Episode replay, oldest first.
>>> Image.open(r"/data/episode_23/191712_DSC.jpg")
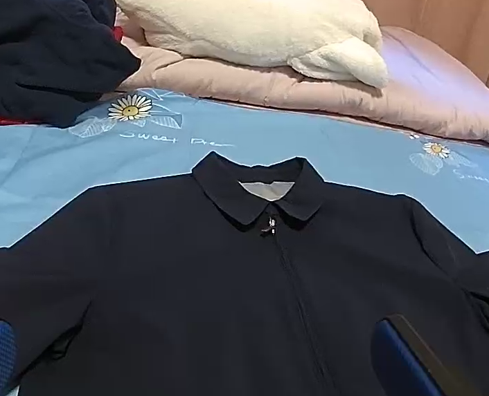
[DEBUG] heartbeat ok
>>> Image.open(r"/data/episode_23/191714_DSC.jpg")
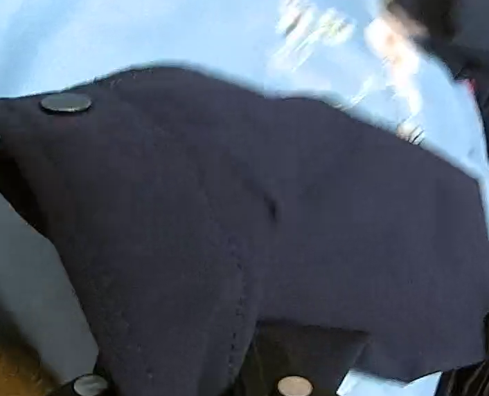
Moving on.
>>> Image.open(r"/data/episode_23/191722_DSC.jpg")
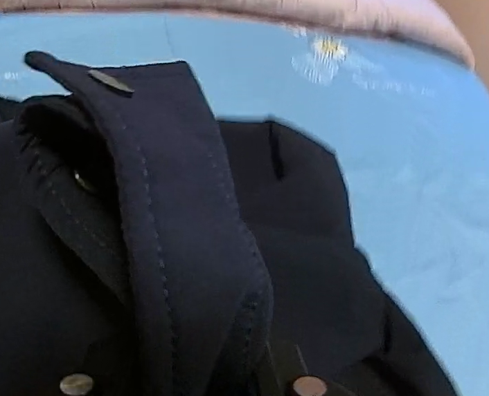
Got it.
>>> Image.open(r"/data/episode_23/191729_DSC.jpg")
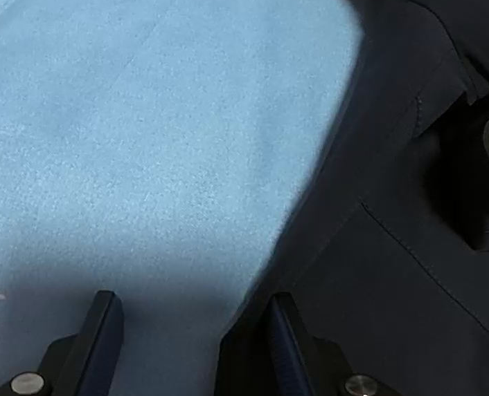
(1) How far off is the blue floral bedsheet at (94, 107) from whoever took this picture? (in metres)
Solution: 0.130 metres
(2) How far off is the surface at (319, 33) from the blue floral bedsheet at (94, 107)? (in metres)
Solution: 0.098 metres
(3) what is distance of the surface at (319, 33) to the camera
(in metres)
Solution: 0.169 metres
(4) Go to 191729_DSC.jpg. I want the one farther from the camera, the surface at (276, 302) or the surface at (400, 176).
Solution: The surface at (400, 176)
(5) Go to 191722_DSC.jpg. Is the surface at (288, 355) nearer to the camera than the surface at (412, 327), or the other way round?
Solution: The surface at (288, 355)
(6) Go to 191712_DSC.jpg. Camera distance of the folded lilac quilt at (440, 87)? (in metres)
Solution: 0.888 metres
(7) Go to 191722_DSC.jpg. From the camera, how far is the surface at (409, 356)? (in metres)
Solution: 0.258 metres
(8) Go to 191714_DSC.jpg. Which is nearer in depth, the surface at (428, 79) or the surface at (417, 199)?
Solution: The surface at (417, 199)
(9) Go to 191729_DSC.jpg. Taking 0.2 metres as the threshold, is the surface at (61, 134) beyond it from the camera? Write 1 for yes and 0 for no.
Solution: 0
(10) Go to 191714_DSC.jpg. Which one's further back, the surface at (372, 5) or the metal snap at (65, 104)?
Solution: The surface at (372, 5)
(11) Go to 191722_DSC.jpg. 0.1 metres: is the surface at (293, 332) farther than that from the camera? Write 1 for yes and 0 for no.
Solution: 1
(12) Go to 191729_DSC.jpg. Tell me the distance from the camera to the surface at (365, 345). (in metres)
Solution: 0.110 metres
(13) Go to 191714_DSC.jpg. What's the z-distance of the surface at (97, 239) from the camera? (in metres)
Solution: 0.081 metres
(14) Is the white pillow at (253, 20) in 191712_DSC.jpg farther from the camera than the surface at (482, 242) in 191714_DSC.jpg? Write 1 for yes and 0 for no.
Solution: 1
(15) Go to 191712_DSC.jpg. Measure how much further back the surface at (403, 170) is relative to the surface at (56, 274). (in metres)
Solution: 0.326 metres
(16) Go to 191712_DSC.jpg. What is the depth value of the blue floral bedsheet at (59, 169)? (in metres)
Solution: 0.507 metres
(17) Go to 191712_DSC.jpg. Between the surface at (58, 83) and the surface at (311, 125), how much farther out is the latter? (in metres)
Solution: 0.168 metres
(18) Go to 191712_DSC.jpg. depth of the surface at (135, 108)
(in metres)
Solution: 0.665 metres
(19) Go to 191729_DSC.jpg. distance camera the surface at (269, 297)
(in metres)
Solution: 0.111 metres
